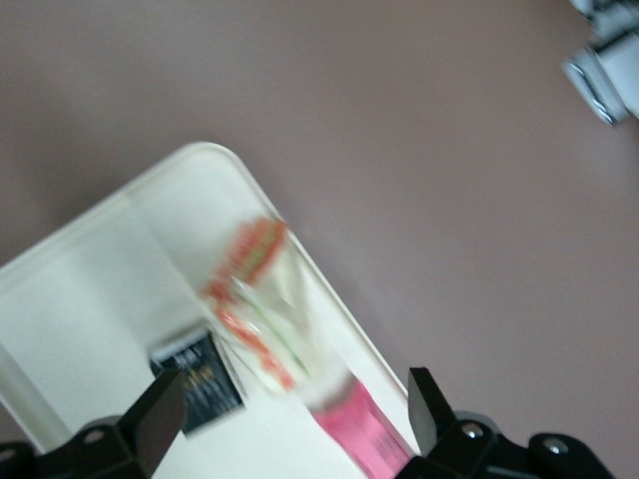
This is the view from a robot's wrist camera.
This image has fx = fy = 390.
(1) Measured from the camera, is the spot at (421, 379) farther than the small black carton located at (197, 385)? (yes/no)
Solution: No.
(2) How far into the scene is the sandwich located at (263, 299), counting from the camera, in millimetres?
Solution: The sandwich located at (263, 299) sits about 337 millimetres away.
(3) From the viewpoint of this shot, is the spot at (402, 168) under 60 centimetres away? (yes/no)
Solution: Yes.
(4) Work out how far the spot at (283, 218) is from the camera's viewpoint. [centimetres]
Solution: I'd estimate 35.3 centimetres.
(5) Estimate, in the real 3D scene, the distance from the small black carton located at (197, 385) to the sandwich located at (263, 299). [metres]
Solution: About 0.087 metres, straight-line.
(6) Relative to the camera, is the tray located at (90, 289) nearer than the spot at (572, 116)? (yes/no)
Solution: Yes.
